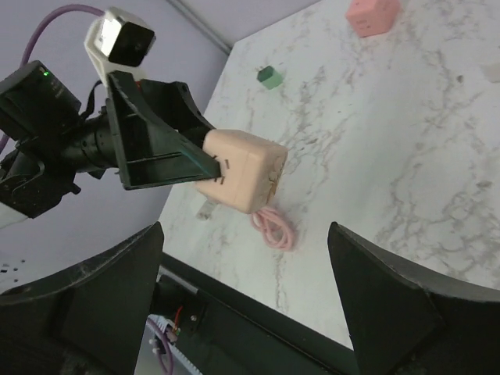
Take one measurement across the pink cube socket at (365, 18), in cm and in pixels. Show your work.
True size: about 8.2 cm
Endpoints: (347, 18), (394, 18)
Size in pixels = 394 - 347 = 47 px
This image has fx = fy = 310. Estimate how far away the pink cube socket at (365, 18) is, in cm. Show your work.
Distance = focal length * true size / size in pixels = 310 * 8.2 / 47 = 54.1 cm
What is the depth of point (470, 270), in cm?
32.0
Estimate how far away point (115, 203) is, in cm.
86.0
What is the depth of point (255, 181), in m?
0.237
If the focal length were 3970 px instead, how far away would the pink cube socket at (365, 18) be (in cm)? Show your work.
Distance = focal length * true size / size in pixels = 3970 * 8.2 / 47 = 692.6 cm
